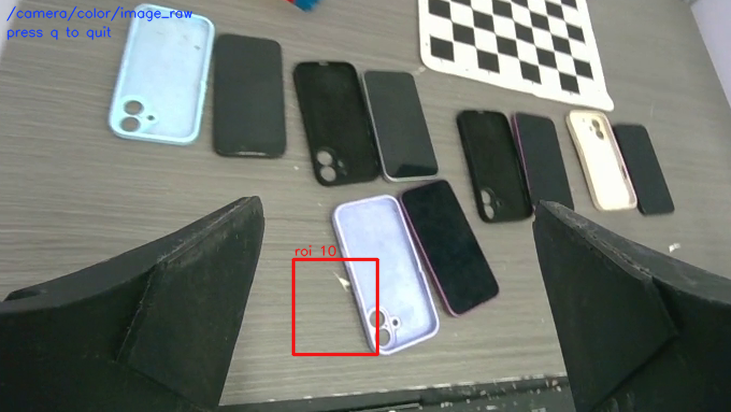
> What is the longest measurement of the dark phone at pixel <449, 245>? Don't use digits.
one hundred forty-three millimetres
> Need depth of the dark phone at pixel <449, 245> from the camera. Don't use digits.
five hundred thirteen millimetres
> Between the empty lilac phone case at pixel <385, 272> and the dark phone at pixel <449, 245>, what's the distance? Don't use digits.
eighty-three millimetres
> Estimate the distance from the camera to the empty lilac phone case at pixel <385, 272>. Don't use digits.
four hundred seventy-three millimetres
